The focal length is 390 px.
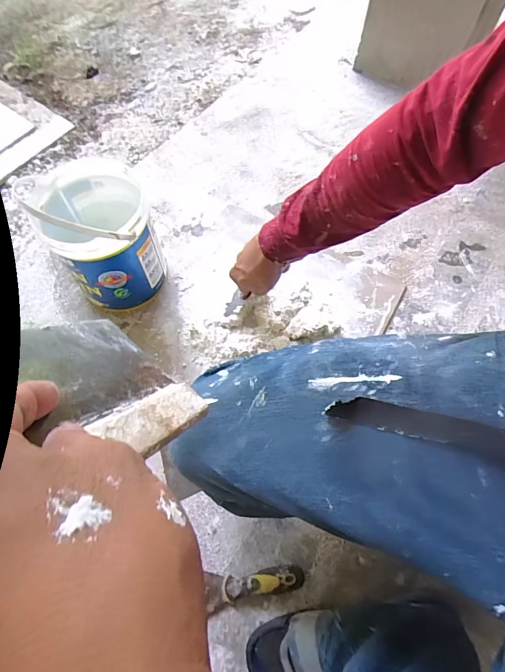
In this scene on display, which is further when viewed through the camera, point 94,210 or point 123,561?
point 94,210

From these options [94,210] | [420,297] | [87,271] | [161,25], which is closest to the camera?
[87,271]

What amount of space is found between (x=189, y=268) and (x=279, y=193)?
0.923ft

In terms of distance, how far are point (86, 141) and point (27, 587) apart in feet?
4.594

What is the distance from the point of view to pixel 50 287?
74.2 centimetres

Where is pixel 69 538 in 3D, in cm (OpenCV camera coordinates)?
(-4.5, 5.0, 9.5)

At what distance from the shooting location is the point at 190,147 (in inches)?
36.28

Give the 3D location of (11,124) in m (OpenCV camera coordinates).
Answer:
(-0.810, -0.712, 1.315)

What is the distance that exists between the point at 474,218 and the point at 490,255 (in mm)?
99

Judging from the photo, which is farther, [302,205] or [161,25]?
[161,25]

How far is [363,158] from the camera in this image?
0.385m

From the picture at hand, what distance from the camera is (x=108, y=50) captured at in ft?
4.683

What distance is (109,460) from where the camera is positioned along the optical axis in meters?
0.124

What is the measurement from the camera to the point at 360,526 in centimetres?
31.9

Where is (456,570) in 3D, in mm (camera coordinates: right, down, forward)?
(148, 170, 283)

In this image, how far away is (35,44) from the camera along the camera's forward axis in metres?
1.402

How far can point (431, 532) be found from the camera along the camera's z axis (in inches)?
11.84

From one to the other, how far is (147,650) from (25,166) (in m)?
1.394

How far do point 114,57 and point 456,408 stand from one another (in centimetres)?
166.0

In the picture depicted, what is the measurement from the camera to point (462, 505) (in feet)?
1.001

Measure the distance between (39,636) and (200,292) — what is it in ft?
2.243

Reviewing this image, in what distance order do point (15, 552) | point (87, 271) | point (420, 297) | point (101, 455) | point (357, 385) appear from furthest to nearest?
point (420, 297), point (87, 271), point (357, 385), point (101, 455), point (15, 552)

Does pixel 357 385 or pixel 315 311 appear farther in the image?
pixel 315 311
